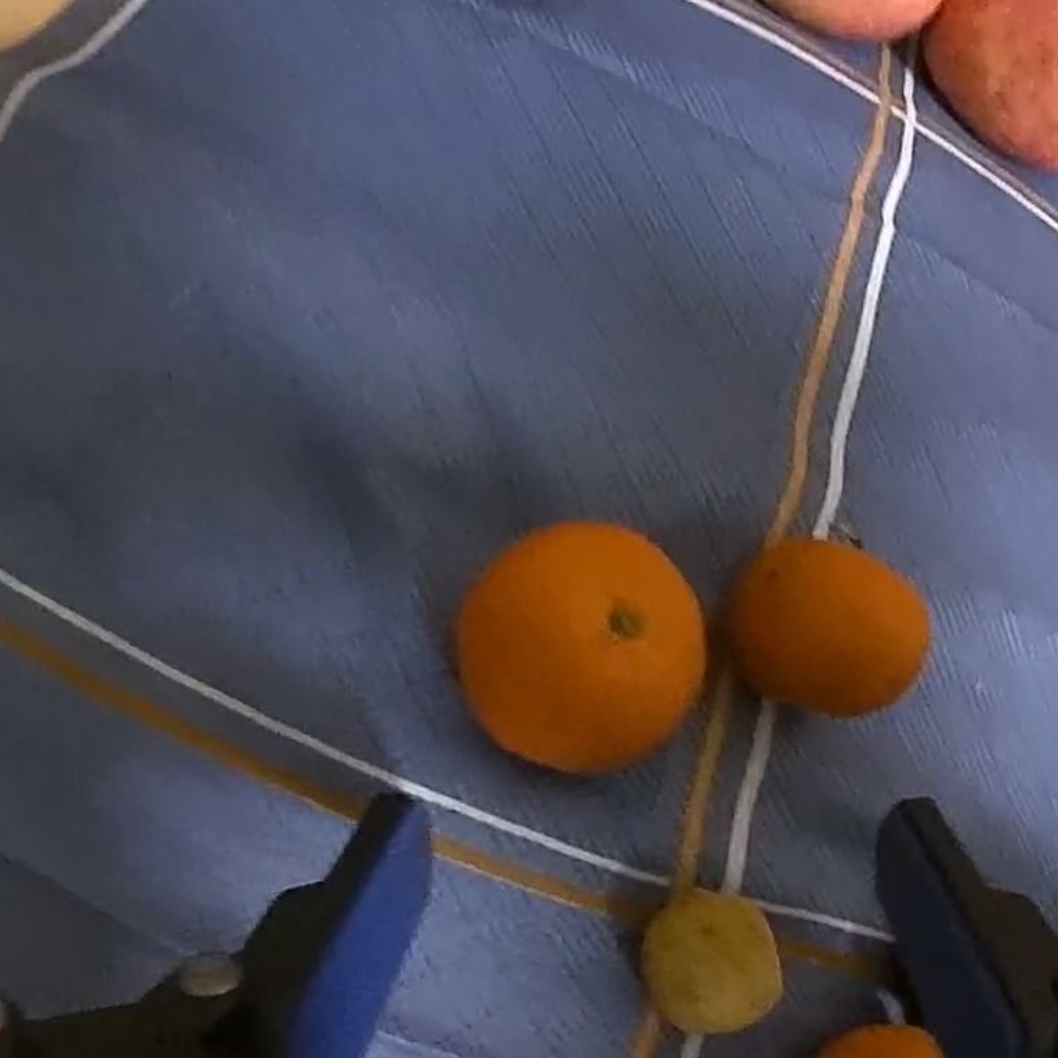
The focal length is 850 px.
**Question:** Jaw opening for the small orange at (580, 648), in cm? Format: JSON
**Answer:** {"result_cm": 3.9}

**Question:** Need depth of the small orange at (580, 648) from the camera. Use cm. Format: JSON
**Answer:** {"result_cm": 12.1}

